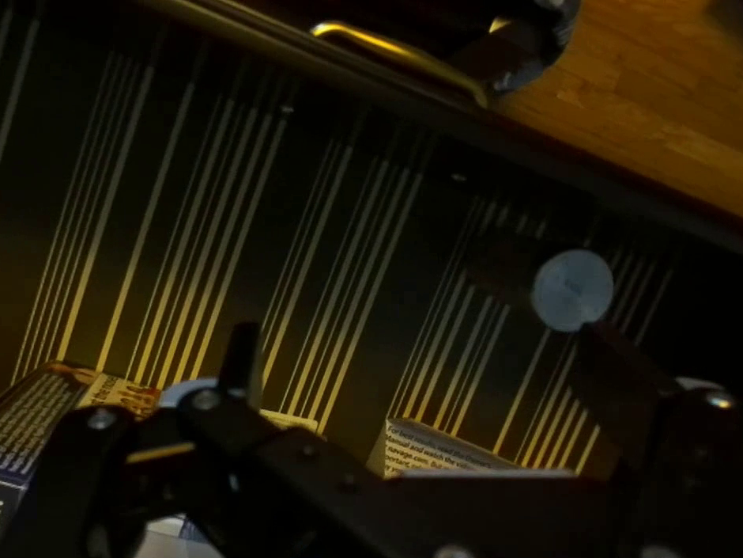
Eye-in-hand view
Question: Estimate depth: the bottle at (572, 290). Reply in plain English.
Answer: The distance from the camera to the bottle at (572, 290) is 0.288 m.

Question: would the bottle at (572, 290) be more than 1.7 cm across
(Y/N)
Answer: Y

